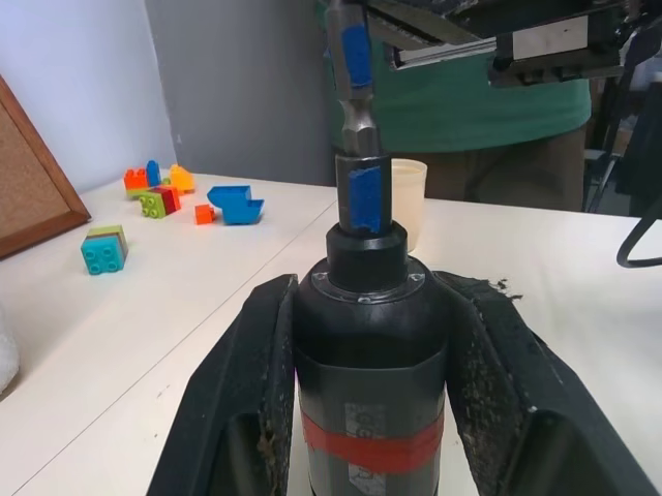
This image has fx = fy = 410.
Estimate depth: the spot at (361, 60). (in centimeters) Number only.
7.4
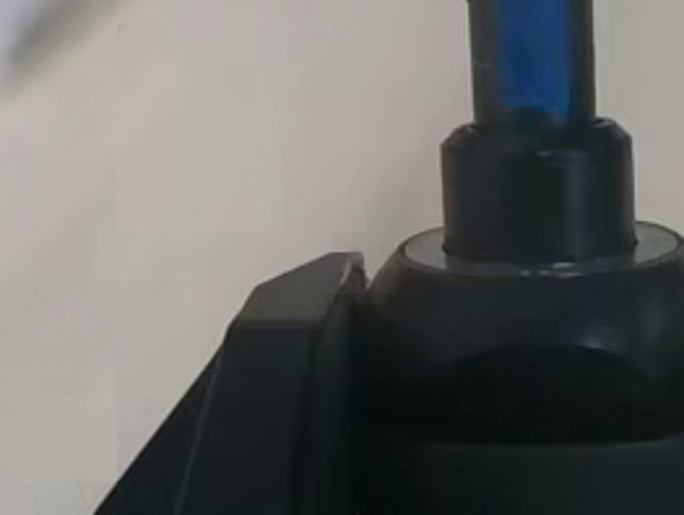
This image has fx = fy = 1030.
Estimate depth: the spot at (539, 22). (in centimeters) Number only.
8.0
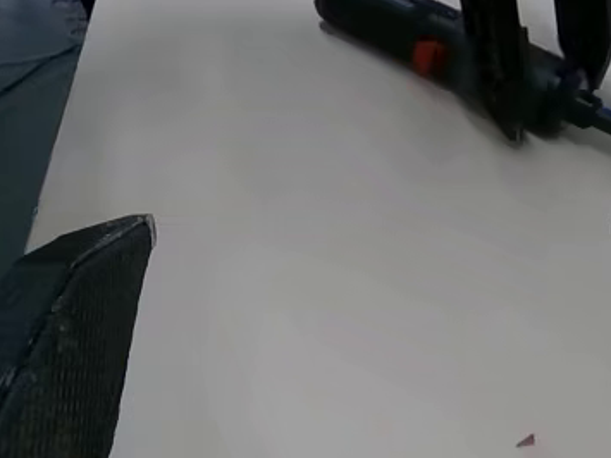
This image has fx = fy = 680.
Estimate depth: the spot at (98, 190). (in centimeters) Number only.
28.1
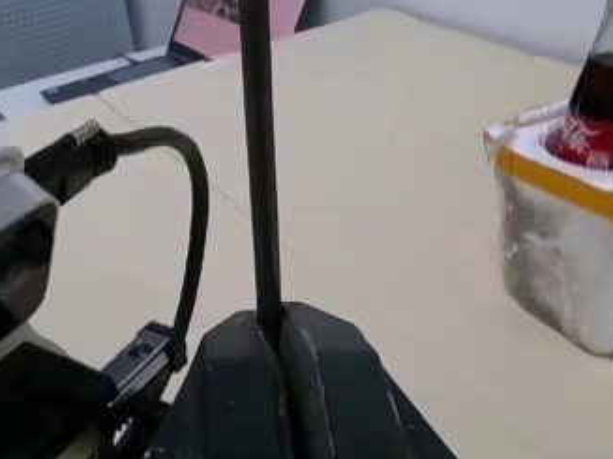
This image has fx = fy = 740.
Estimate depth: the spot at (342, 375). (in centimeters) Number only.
7.6
